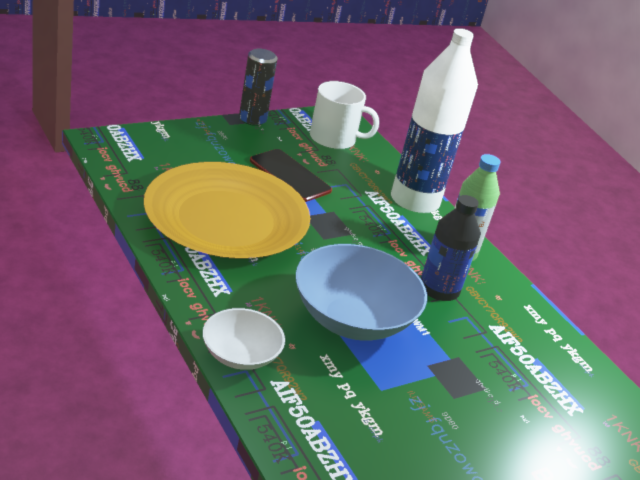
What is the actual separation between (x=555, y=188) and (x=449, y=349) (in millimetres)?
2469

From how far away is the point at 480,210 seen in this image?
1.43 metres

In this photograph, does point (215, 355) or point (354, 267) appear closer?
point (215, 355)

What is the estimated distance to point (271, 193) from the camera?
152.7cm

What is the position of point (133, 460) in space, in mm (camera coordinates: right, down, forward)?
(-441, 522, 2201)

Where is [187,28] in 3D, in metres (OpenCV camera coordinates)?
(-0.600, -0.958, 4.213)

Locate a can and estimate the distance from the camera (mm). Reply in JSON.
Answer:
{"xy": [257, 86], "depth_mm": 1674}

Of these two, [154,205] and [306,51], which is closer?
[154,205]

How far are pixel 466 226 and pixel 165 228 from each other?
1.455ft

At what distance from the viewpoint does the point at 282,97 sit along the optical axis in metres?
3.84

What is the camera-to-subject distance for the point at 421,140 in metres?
1.51

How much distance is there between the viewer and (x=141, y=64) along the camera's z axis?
3845 millimetres

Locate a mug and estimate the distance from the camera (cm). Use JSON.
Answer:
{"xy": [340, 117], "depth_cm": 167.5}

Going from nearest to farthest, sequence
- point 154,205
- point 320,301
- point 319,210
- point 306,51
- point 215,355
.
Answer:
point 215,355 < point 320,301 < point 154,205 < point 319,210 < point 306,51

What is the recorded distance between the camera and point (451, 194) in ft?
11.35

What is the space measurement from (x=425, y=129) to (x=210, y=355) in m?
0.54

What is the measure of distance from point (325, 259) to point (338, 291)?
0.167 ft

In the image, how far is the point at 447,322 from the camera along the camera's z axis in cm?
136.0

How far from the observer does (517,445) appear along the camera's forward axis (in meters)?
1.18
